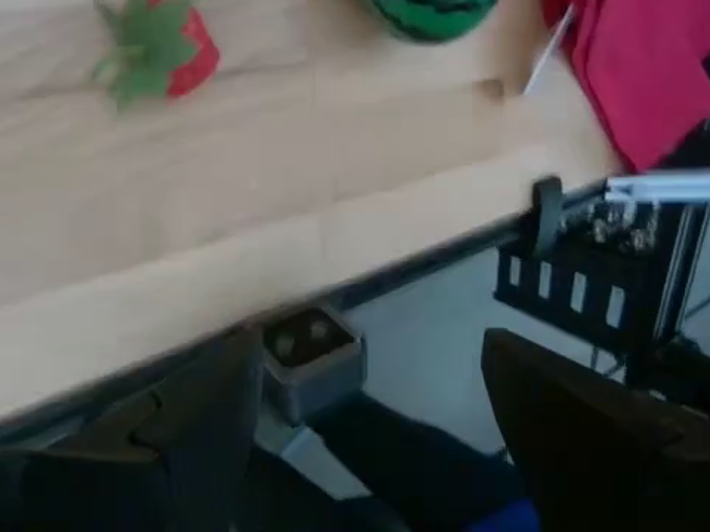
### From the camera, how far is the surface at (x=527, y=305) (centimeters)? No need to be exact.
about 63 cm

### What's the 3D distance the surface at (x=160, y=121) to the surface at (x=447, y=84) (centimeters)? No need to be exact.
about 15 cm

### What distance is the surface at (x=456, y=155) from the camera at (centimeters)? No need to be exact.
about 28 cm

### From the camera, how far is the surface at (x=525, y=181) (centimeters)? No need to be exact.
about 33 cm

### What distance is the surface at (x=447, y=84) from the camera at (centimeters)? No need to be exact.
about 26 cm

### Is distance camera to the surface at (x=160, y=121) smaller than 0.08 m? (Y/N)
N

